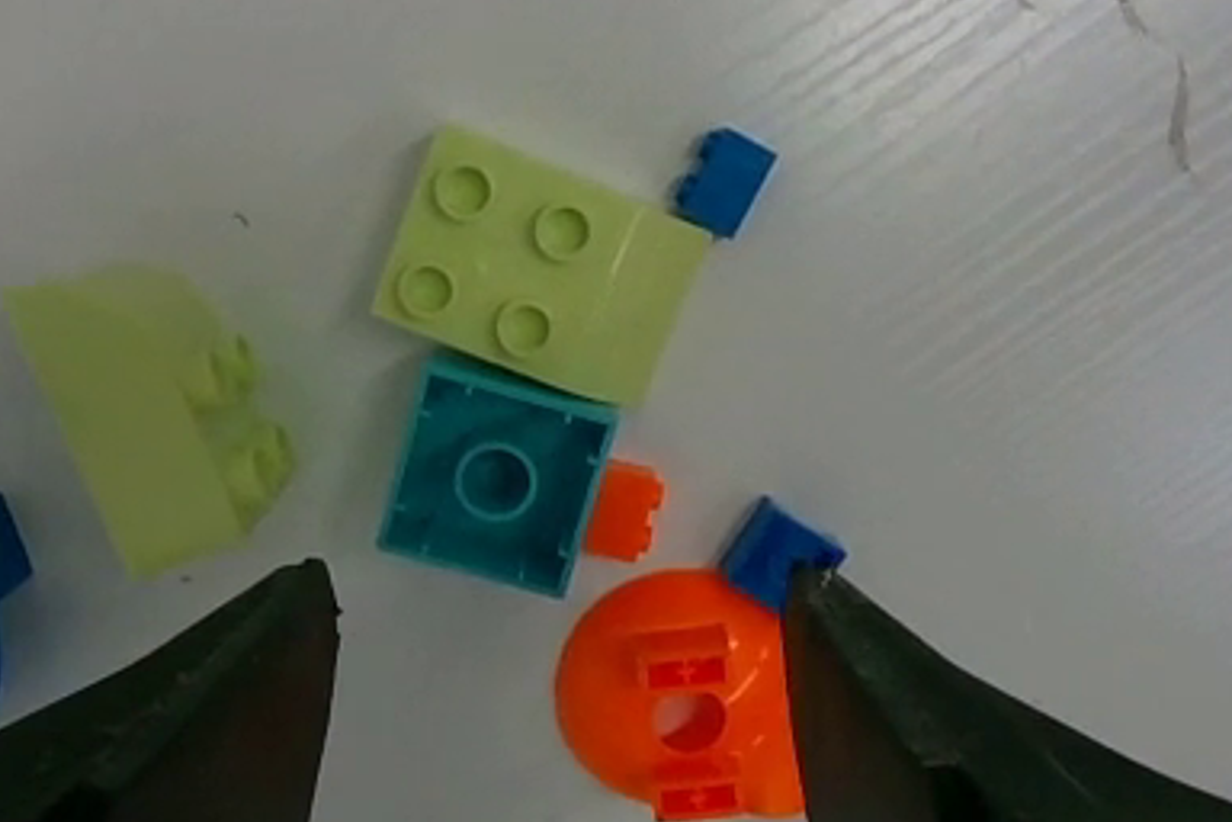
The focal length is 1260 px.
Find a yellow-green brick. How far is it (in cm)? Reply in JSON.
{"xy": [524, 264], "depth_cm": 19.4}
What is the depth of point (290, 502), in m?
0.222
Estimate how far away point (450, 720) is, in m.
0.232
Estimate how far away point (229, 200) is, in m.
0.209
